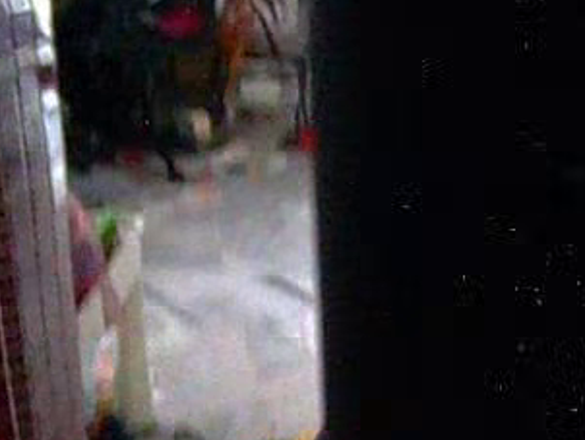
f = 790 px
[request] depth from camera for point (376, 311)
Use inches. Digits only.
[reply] 2.6
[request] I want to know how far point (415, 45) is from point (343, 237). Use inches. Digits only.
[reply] 0.7
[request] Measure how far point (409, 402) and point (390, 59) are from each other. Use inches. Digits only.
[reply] 1.1
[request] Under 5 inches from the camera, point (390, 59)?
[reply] yes
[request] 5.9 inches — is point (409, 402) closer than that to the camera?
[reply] yes
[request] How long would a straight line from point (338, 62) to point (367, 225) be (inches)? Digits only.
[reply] 0.5
